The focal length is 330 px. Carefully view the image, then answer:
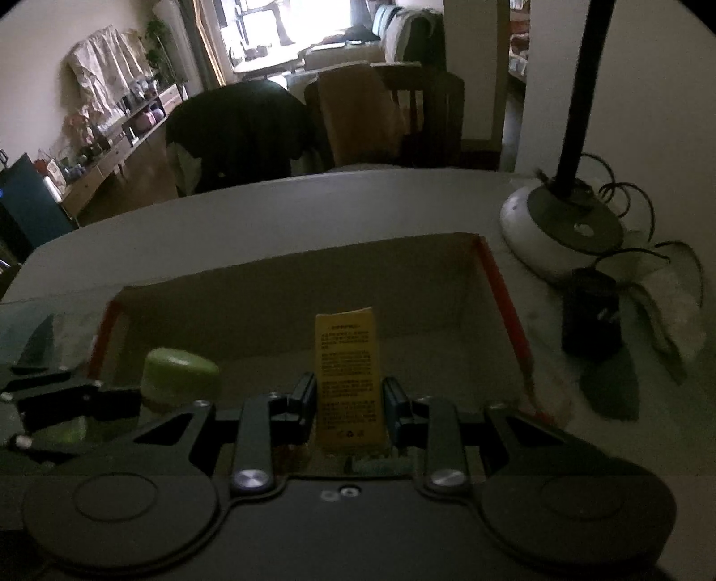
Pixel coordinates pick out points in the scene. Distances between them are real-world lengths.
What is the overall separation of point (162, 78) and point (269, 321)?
4389 millimetres

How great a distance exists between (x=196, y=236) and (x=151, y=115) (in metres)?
3.536

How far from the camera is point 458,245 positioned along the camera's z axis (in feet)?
0.724

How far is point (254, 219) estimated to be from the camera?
42.3cm

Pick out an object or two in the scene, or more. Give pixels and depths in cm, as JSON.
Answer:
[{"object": "yellow printed box", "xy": [347, 371], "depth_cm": 12.6}, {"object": "white table", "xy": [269, 210], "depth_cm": 43.1}, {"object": "cardboard box", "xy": [291, 286], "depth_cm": 23.9}, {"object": "dark block", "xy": [591, 317], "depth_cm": 22.5}]

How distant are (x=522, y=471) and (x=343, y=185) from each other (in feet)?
1.446

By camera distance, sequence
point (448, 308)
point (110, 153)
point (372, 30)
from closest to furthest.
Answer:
point (448, 308) → point (110, 153) → point (372, 30)

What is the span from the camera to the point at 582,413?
0.220 m

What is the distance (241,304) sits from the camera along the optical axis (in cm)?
24.5

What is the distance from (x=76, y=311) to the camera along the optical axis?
375mm

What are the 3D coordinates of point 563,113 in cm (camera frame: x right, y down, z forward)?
(46.8, -42.9, 54.2)

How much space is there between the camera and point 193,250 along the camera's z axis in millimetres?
406

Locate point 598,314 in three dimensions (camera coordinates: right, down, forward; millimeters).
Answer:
(204, 8, 222)

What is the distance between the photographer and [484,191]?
1.340ft

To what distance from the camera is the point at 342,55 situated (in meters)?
1.805

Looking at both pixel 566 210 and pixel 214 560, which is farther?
pixel 566 210

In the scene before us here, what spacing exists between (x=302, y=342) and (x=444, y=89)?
2.713 ft

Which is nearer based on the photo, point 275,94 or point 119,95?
point 275,94
